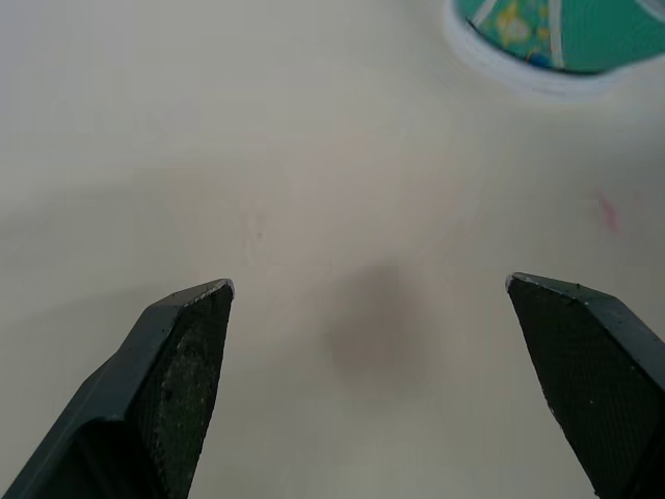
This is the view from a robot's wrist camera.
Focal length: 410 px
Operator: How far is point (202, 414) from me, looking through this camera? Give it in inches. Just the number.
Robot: 3.0
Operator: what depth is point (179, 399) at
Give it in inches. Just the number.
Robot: 2.6
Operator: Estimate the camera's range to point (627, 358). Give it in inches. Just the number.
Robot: 2.4
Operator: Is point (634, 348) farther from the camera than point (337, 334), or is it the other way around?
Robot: point (337, 334)
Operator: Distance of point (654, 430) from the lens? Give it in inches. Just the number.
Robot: 2.3
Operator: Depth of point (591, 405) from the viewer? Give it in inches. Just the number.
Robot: 2.7
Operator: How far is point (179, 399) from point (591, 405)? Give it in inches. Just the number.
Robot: 2.8
